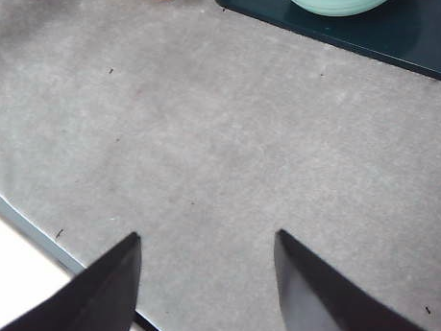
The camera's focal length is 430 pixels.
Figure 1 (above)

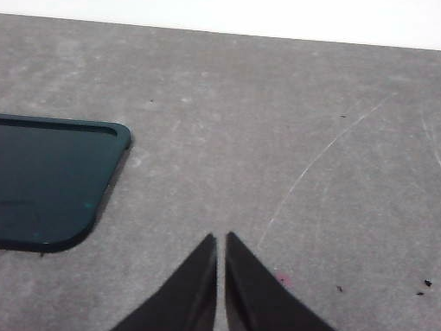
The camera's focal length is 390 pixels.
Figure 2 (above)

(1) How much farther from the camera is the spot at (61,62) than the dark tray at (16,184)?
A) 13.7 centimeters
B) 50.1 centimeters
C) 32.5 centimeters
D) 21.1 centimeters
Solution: D
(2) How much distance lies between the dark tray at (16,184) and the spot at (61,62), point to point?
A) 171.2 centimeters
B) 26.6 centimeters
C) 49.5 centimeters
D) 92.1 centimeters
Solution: B
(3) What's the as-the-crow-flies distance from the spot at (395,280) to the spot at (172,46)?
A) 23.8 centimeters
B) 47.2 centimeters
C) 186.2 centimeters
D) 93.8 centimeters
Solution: B
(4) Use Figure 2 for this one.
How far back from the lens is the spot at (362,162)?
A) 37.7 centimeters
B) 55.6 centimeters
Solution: A
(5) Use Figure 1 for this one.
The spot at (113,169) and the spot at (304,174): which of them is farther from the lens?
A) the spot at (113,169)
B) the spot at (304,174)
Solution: A
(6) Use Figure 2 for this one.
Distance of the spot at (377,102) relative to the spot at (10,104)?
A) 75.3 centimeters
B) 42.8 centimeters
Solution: B
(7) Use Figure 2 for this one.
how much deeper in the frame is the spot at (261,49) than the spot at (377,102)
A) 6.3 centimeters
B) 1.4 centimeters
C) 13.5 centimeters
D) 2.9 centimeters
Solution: C
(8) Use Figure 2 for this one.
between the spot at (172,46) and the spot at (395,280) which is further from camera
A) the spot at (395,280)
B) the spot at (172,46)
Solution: B
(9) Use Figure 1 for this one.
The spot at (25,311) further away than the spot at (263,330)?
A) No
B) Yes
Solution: B
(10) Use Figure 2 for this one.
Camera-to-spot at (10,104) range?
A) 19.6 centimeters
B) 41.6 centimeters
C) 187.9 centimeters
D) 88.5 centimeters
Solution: B
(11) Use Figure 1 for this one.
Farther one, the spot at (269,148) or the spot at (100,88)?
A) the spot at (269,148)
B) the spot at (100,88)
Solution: B
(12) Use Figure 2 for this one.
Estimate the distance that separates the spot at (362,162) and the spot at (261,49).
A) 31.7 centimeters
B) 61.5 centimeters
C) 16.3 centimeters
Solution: A
